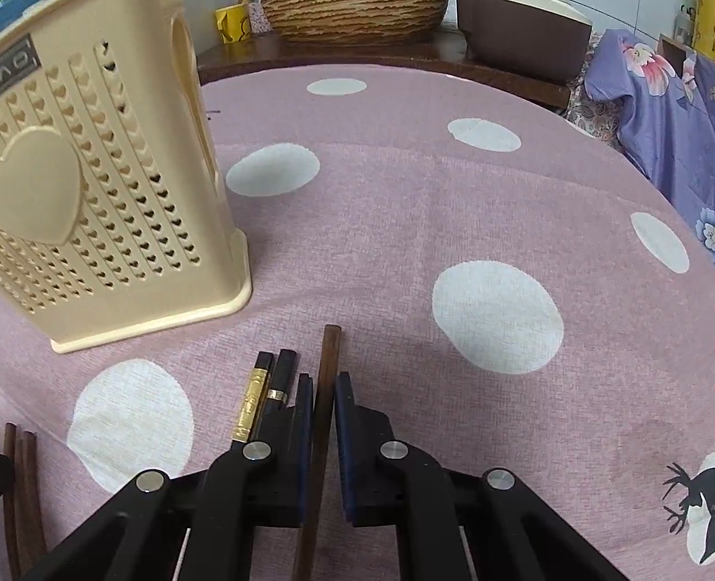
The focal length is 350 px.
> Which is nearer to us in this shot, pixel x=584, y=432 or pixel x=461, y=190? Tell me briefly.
Should be pixel x=584, y=432.
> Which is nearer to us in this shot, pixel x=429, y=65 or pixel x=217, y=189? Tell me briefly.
Should be pixel x=217, y=189.
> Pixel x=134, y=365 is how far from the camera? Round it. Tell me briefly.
Depth: 14 cm.
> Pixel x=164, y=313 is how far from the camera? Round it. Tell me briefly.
About 15 cm from the camera.
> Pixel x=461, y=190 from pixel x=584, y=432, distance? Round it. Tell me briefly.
Around 17 cm, point to point.
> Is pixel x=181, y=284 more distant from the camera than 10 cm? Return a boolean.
True
